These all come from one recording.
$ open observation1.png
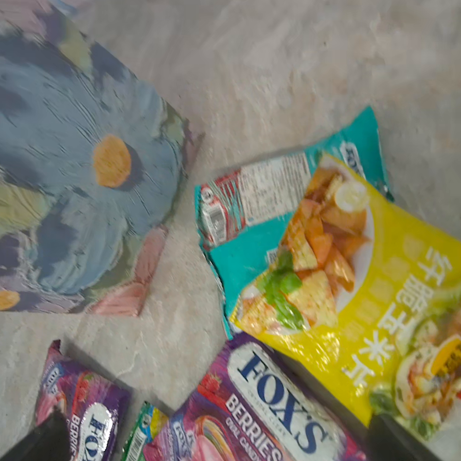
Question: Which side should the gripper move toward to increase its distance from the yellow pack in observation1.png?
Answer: Left.

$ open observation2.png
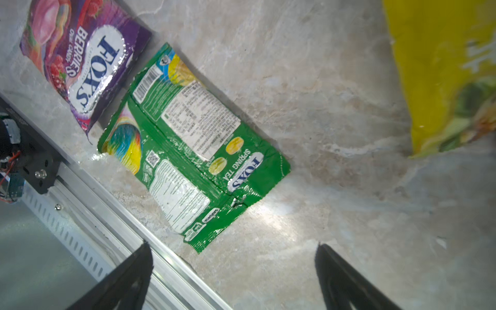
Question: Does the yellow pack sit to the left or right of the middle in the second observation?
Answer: Right.

